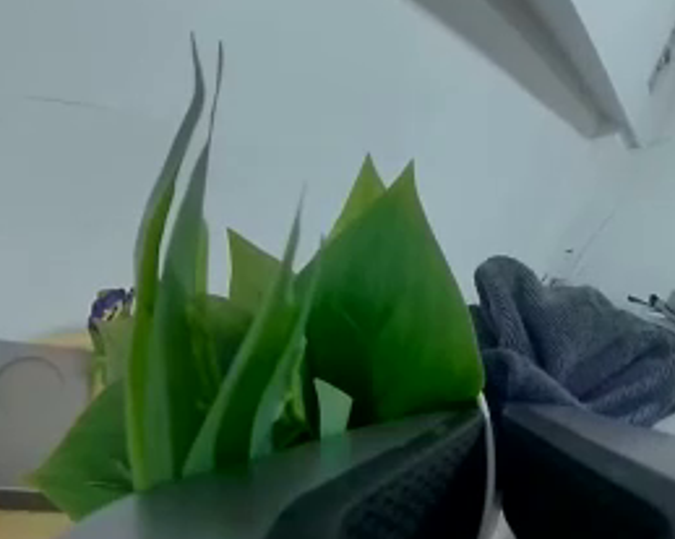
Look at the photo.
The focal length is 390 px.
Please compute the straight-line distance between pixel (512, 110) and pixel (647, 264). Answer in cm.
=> Best guess: 161.3 cm.
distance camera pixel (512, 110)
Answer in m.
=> It's roughly 0.924 m from the lens.
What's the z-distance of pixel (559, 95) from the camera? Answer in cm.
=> Around 103.8 cm.
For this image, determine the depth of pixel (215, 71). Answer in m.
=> It's about 0.463 m away.
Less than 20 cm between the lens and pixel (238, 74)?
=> No
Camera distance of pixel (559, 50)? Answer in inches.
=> Maybe 34.3 in.
